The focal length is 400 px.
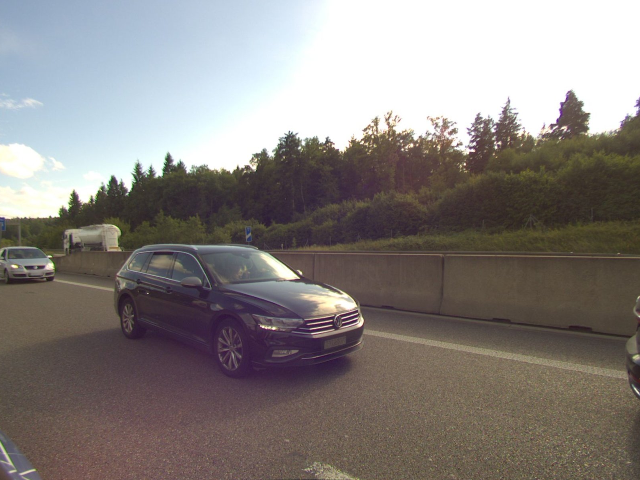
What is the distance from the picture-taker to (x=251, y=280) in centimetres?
604

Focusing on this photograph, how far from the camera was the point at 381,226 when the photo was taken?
4256 cm

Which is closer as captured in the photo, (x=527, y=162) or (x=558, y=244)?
(x=558, y=244)

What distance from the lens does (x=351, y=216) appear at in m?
46.8

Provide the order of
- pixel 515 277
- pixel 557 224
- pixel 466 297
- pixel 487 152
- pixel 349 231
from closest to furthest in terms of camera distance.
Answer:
pixel 515 277 < pixel 466 297 < pixel 557 224 < pixel 349 231 < pixel 487 152

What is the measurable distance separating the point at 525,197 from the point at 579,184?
14.0 feet

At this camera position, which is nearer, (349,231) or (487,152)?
(349,231)

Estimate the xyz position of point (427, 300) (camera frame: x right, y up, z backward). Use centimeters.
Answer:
(219, -120, -821)

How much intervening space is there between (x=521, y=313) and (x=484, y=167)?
5640 centimetres

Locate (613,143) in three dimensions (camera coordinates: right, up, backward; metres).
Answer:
(32.88, 10.61, -45.49)

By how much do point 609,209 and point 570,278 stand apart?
29211mm

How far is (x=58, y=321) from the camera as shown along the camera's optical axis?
7891 mm

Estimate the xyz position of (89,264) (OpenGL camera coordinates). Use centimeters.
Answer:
(-1183, -122, -2025)

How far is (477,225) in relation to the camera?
35833 mm

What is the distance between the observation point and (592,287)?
6.46 m

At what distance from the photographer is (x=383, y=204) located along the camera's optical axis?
43.4 meters

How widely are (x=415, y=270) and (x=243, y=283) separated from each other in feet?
12.9

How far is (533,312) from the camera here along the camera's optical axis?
6891 mm

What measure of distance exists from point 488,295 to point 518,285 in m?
0.54

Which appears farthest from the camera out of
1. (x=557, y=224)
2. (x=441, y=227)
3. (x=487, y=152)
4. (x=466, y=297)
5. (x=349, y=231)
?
(x=487, y=152)

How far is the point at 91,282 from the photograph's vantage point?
1645cm

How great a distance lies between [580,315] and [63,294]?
1359cm

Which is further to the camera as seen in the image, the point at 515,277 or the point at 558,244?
the point at 558,244
